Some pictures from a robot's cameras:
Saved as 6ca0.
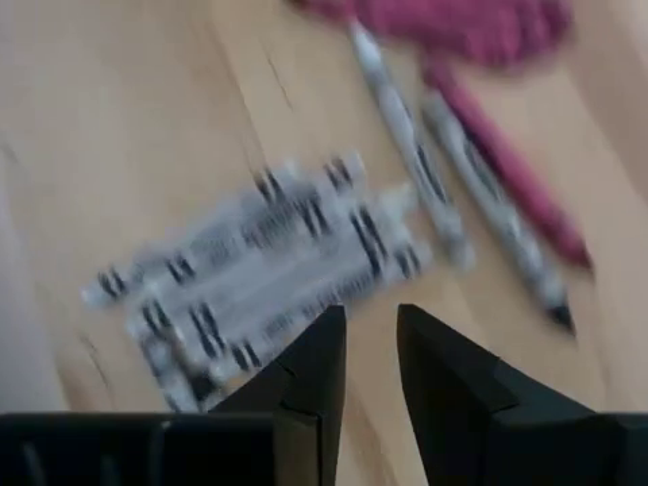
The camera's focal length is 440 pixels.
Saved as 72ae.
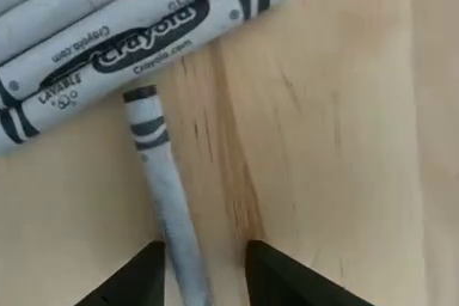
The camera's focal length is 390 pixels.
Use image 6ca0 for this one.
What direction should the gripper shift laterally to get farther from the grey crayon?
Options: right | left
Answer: left
